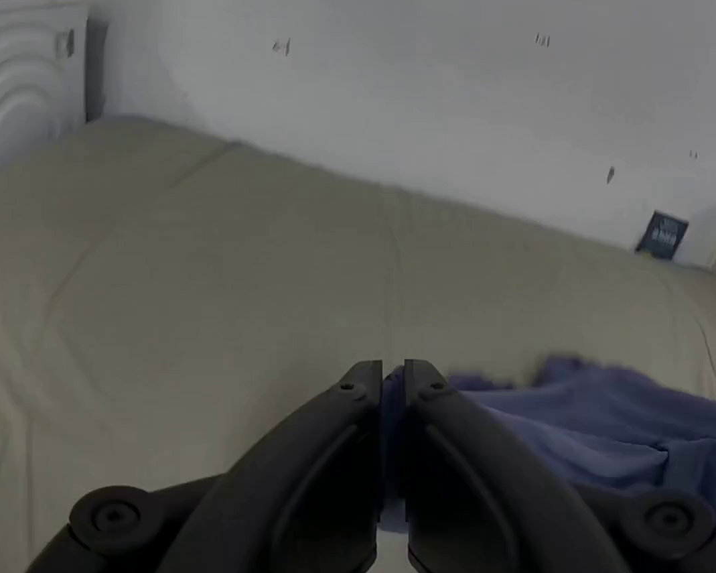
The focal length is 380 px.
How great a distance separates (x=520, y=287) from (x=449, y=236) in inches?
7.49

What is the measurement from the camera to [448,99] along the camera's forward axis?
2.819ft

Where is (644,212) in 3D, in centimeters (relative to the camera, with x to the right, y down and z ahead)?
(88.5, -18.7, 94.0)

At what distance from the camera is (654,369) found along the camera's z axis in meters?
0.527

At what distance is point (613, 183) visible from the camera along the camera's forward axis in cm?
90.7

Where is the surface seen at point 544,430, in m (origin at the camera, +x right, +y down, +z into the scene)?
(0.209, 0.179, 0.398)

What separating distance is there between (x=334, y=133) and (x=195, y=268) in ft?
2.009

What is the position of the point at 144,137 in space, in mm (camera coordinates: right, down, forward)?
(-547, -342, 812)

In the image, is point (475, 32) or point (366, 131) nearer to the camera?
point (475, 32)

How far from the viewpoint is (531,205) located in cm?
99.2

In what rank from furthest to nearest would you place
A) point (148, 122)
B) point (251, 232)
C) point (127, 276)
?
point (148, 122), point (251, 232), point (127, 276)

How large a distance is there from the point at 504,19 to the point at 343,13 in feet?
1.340

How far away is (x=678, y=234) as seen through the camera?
37.77 inches

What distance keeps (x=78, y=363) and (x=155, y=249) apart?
22.4 cm

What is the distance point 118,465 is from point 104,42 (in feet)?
4.133

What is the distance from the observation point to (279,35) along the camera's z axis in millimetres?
825

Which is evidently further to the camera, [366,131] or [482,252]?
[366,131]

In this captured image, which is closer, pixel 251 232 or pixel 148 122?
pixel 251 232

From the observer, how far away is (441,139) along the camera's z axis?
3.032 ft

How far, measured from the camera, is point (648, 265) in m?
0.884

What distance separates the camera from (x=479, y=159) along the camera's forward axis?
0.940 metres

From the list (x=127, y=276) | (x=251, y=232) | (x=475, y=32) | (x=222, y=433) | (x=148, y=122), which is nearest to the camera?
(x=222, y=433)

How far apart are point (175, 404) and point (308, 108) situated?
82.7cm
